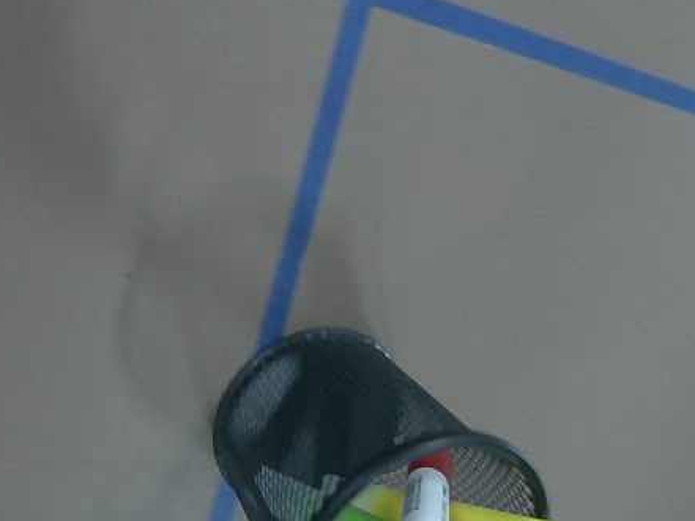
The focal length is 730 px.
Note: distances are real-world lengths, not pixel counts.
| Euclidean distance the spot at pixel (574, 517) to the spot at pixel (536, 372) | 9.9 cm. |
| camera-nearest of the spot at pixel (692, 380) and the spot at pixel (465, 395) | The spot at pixel (465, 395). |
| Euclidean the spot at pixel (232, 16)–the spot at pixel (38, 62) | 6.3 cm. |
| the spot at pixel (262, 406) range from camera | 27.7 cm. |
